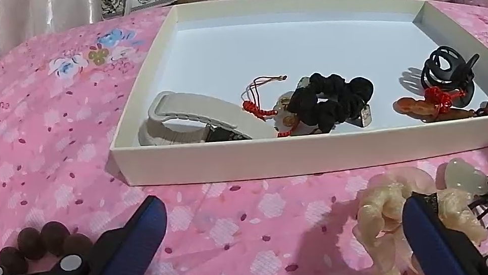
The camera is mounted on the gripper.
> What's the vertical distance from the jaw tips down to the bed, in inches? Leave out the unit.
1.3
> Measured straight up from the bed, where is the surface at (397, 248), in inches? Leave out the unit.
0.9
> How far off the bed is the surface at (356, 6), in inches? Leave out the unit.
0.8
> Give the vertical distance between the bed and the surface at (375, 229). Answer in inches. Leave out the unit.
1.1
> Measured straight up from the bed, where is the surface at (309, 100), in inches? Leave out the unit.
0.9
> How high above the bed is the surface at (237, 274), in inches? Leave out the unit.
0.0
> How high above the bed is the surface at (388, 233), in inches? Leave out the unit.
0.9
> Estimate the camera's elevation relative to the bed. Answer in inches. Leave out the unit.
5.6
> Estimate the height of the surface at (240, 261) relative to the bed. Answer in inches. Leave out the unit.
0.0
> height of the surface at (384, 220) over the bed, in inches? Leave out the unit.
1.1
